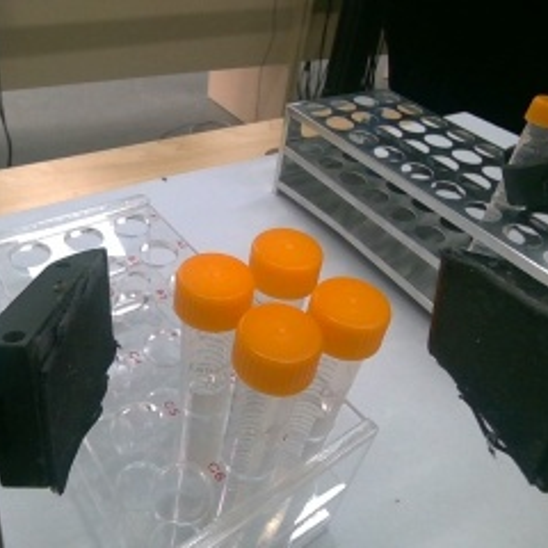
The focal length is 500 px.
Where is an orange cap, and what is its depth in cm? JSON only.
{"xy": [350, 313], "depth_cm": 12.3}
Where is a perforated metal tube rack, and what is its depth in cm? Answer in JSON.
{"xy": [387, 170], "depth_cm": 29.4}
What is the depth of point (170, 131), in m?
2.098
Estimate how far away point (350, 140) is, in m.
0.319
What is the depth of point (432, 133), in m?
0.335
